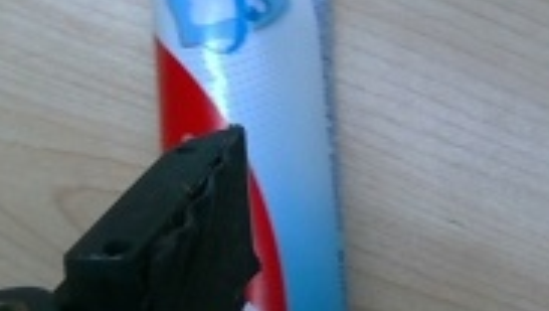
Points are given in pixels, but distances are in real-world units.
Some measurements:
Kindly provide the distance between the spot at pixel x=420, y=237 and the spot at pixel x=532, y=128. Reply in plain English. It comes to 4.2 cm.
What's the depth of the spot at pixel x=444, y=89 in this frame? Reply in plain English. Close to 17.2 cm.
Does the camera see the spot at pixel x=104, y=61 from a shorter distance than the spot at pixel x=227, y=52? nope
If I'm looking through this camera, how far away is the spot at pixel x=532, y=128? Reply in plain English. Somewhere near 16.8 cm.
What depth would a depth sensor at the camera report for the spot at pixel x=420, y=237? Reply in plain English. I'd say 16.8 cm.
